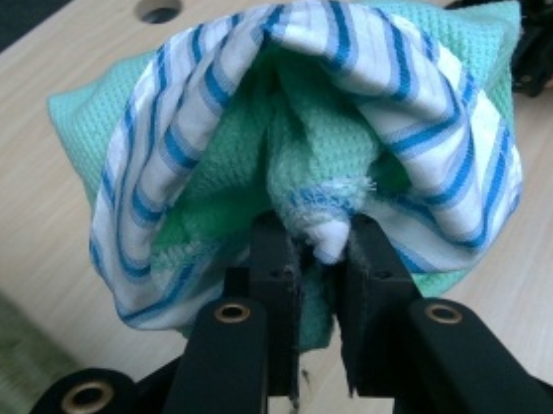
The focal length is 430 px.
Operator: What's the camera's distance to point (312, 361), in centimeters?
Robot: 27.4 centimeters, roughly.
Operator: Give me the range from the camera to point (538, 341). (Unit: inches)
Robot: Its depth is about 11.0 inches.
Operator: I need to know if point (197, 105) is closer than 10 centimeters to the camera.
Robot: yes
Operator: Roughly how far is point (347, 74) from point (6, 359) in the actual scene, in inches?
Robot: It's about 7.2 inches.
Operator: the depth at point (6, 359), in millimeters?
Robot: The camera is 177 millimeters from point (6, 359).
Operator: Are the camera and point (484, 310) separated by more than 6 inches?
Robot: yes
